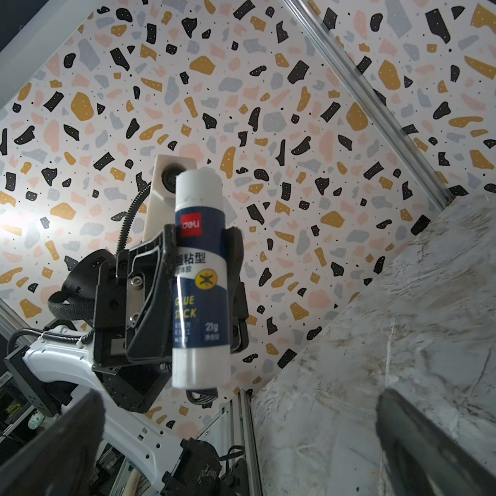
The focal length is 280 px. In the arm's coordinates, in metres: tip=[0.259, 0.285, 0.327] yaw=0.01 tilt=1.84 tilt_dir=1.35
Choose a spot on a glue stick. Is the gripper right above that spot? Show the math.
Glue stick: at (201, 274)
Going straight down, the gripper lands: below the picture
Offset right in the picture ≈ 0.011 m
Offset up in the picture ≈ 0.029 m
Picture right, in the arm's axes = (cos(yaw), sin(yaw)) = (cos(0.01), sin(0.01)) = (1.000, 0.010)
Picture up, in the arm's axes = (-sin(yaw), cos(yaw)) = (-0.010, 1.000)
Move = offset right · picture right + offset up · picture up = 0.011 · (1.000, 0.010) + 0.029 · (-0.010, 1.000) = (0.011, 0.029) m
New position = tip + move = (0.259, 0.285) + (0.011, 0.029) = (0.270, 0.314) m
Distance to move = √(0.011² + 0.029²) = 0.031 m
Lined up (within 0.02 m)? 0.031 ≥ 0.02, so no
